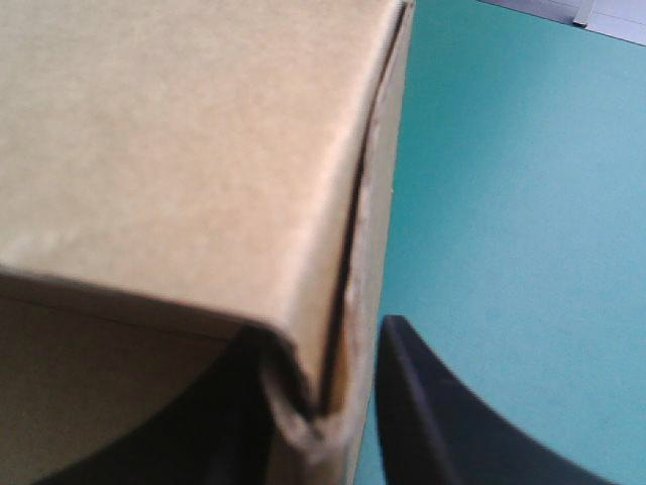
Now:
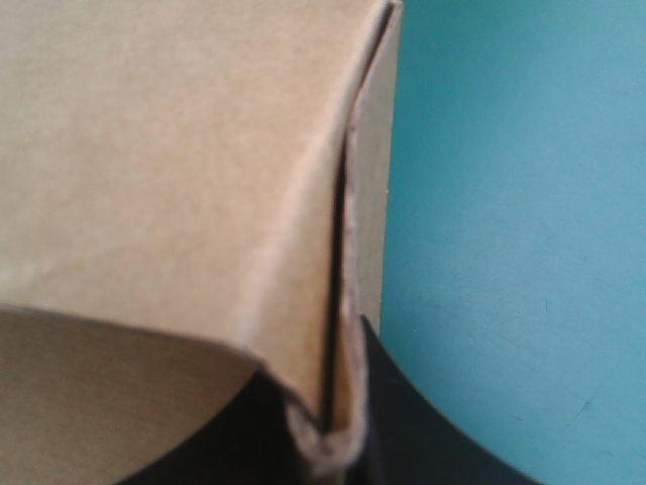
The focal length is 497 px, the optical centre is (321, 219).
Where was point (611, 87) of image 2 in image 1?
[637, 236]
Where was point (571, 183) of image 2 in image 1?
[608, 340]
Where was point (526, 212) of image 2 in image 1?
[557, 371]
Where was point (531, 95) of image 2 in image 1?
[548, 230]
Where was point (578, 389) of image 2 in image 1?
out of view
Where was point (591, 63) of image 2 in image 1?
[612, 207]
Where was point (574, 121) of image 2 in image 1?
[602, 267]
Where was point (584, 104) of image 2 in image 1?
[610, 250]
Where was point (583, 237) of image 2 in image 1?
[633, 415]
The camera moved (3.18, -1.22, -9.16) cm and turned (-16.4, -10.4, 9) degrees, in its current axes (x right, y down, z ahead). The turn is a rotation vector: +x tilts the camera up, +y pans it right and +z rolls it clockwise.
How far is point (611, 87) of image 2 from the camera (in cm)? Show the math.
In image 1: (637, 236)
Lens distortion: small
Corrected for the turn = (637, 236) rotated by (16.4, 10.4, -9) degrees = (790, 13)
Shift in x = 790 − 611 = 179 px
Pixels from centre = 790 − 321 = 469 px
Depth = (focal length × move right − pixels from centre × move ahead) ÷ shift = (497 × 3.18 − 469 × (-9.16)) ÷ 179 = (1580.46 − (-4296.04)) ÷ 179 = 5876.5 ÷ 179 = 32.8 cm
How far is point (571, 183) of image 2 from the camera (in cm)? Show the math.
In image 1: (608, 340)
Lens distortion: small
Corrected for the turn = (608, 340) rotated by (16.4, 10.4, -9) degrees = (744, 143)
Shift in x = 744 − 571 = 173 px
Pixels from centre = 744 − 321 = 423 px
Depth = (focal length × move right − pixels from centre × move ahead) ÷ shift = (497 × 3.18 − 423 × (-9.16)) ÷ 173 = (1580.46 − (-3874.68)) ÷ 173 = 5455.14 ÷ 173 = 31.5 cm
